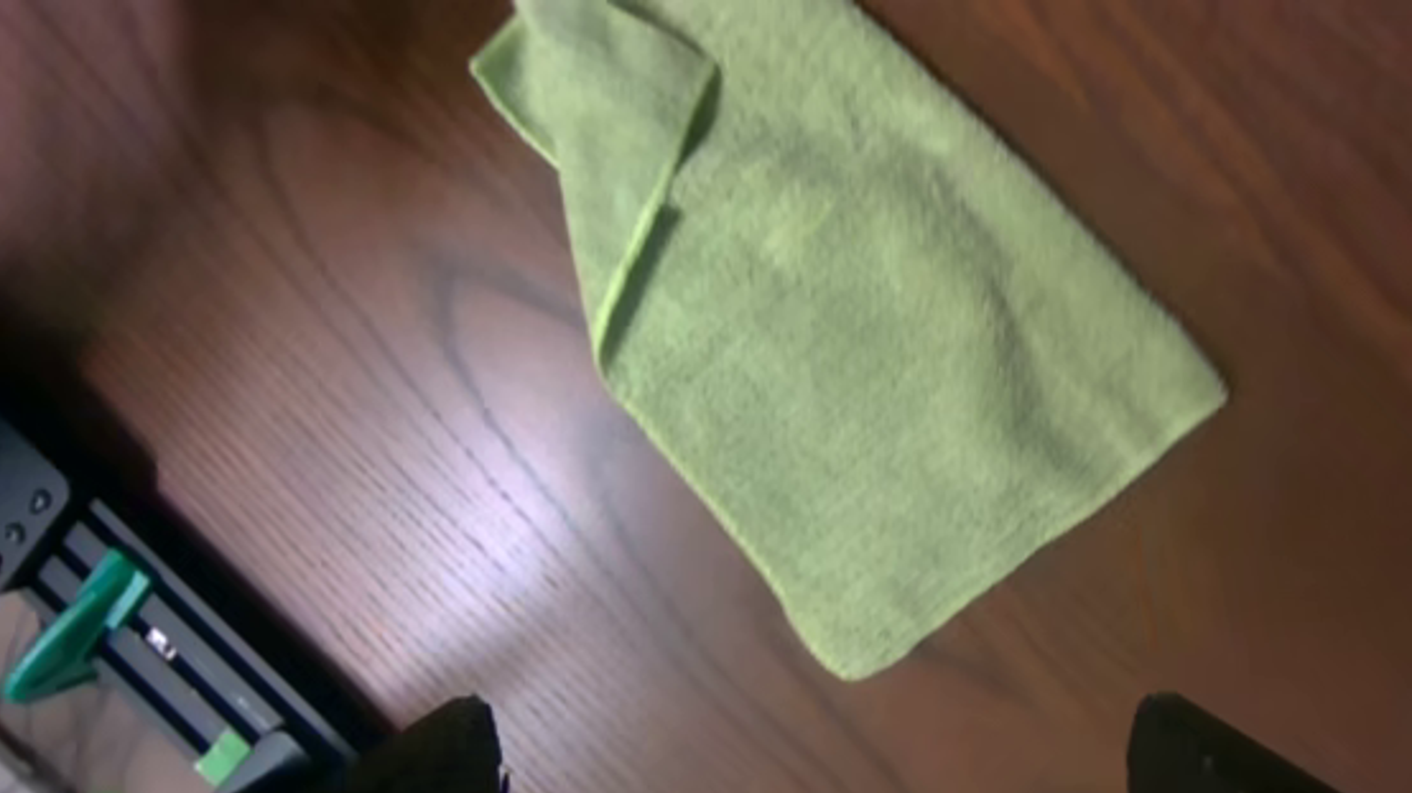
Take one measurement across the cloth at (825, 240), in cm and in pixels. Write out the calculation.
Physical span ≈ 17.9 cm
Endpoints: (620, 398), (980, 122)
Span in pixels = √((980 - 620)² + (398 - 122)²) = 454 px
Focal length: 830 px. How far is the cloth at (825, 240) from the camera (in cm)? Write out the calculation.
Depth = focal length × physical span / span in pixels = 830 × 17.9 / 454 = 32.7 cm
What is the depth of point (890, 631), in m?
0.334
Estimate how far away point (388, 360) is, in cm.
35.3
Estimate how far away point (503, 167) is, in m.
0.341
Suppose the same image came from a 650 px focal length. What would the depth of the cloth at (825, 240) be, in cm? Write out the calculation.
Depth = focal length × physical span / span in pixels = 650 × 17.9 / 454 = 25.6 cm
